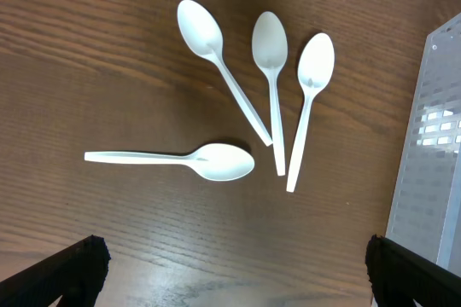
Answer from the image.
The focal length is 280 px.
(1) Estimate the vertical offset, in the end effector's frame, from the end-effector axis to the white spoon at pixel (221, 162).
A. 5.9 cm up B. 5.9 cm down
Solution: B
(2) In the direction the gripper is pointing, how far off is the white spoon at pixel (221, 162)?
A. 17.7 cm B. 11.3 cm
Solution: A
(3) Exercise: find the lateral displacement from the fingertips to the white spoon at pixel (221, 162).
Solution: 1.3 cm left
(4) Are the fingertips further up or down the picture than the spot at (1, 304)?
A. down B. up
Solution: B
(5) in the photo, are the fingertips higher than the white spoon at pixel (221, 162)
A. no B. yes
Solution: A
